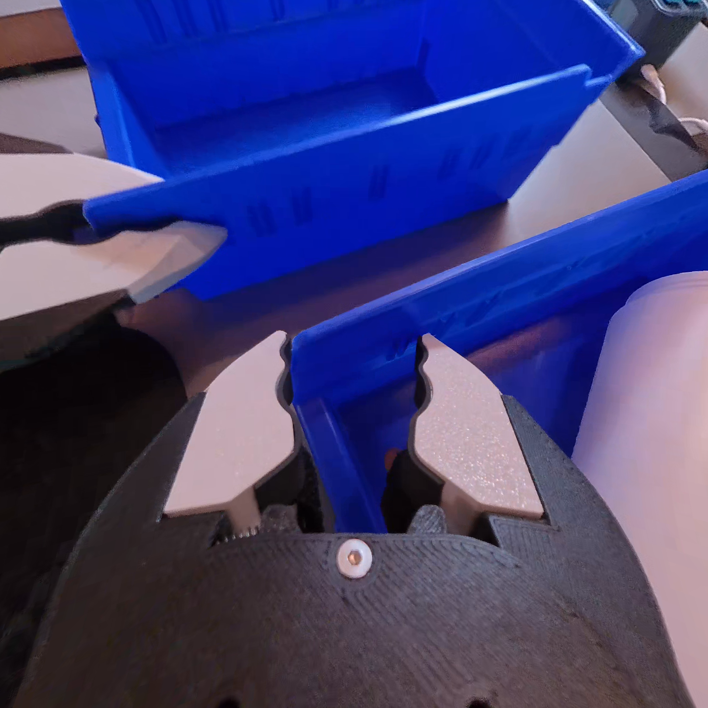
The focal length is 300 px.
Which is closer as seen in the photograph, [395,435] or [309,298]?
[395,435]

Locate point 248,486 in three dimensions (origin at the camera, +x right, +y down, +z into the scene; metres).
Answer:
(-0.023, 0.029, 0.065)

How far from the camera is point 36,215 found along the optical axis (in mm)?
116

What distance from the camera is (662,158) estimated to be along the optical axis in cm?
27.4

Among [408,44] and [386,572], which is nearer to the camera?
[386,572]

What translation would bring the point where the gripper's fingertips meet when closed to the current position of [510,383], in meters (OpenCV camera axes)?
(0.107, 0.028, 0.056)

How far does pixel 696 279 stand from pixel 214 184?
0.236 metres

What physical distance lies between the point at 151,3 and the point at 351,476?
1.113 ft

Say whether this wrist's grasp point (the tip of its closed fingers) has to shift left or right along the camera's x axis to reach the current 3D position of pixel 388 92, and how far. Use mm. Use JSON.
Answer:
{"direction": "right", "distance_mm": 36}

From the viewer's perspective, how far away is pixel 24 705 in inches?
1.53

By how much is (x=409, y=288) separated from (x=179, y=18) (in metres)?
0.285

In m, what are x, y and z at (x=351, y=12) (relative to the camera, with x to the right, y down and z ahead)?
(-0.002, -0.287, 0.250)

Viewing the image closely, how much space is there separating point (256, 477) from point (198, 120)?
1.112 feet

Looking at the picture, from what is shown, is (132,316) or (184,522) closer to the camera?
(184,522)

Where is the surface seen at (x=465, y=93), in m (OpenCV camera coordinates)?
(0.097, -0.227, 0.259)

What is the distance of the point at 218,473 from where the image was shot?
0.222 feet

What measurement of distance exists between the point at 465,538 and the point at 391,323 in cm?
8.6

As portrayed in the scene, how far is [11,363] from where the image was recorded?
0.362 ft

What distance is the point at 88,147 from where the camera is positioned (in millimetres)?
257

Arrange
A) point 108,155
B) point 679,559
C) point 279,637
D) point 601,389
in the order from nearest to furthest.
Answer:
point 279,637 < point 679,559 < point 601,389 < point 108,155

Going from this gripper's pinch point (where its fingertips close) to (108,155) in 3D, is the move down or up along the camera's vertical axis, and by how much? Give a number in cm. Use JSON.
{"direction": "up", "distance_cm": 11.5}

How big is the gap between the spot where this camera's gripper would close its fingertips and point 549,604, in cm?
11.4

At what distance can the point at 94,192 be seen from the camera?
0.124 m

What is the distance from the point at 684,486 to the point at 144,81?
42.3cm

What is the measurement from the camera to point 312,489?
0.175 m

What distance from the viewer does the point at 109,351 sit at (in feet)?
0.605

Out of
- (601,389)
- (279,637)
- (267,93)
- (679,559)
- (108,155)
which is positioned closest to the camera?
(279,637)
